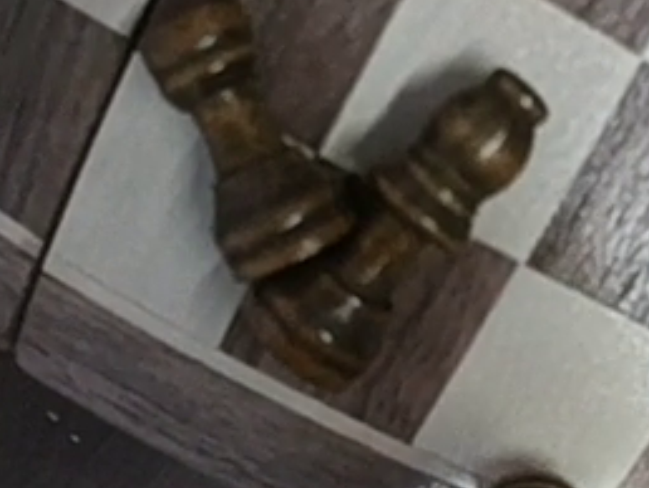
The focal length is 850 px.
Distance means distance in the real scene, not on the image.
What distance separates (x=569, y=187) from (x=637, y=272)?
0.049 feet

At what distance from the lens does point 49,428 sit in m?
0.156

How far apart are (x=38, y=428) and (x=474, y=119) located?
0.357 feet

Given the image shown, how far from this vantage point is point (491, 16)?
0.325 feet

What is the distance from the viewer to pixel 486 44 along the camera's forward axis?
0.100 metres

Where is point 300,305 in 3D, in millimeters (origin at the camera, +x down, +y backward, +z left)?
(7, -96, 3)

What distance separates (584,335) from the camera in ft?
0.356

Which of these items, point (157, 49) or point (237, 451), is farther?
point (237, 451)

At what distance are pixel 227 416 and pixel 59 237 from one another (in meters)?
0.034

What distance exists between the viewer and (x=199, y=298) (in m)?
0.115

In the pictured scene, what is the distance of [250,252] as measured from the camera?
3.73 inches

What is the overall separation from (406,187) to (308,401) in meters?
0.038

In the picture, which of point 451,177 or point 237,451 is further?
point 237,451

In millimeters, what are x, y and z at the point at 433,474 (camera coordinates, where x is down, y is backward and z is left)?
(33, -117, -15)

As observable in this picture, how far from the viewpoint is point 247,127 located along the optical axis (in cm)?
9.7

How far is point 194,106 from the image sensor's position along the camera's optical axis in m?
0.097

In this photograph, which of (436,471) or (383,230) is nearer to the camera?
(383,230)

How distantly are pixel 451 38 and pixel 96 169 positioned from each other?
5.0 centimetres

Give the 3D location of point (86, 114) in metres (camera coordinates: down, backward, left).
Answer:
(-0.016, -0.110, 0.032)

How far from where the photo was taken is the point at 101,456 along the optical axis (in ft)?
0.511
